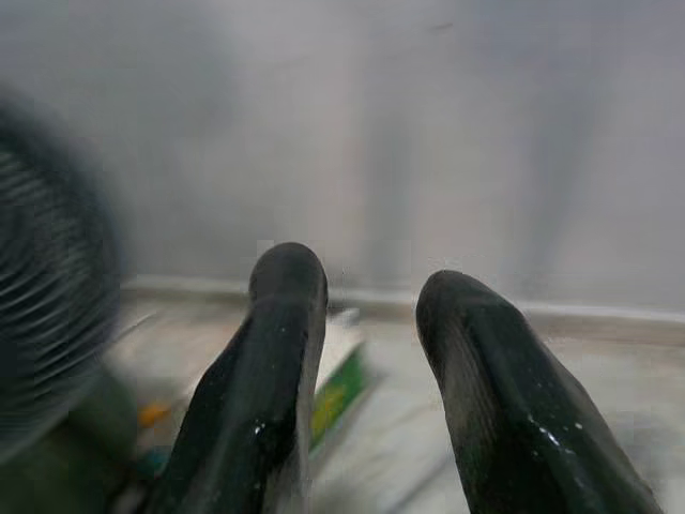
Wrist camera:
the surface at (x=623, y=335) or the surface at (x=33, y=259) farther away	The surface at (x=623, y=335)
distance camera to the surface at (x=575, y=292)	35.5 inches
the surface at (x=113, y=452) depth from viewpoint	33.0 inches
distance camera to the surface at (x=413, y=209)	33.3 inches
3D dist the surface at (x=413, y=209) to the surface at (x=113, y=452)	29.6 inches
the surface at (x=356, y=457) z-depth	32.6 inches
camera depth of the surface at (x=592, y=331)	37.0 inches
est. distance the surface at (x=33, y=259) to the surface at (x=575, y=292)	36.4 inches
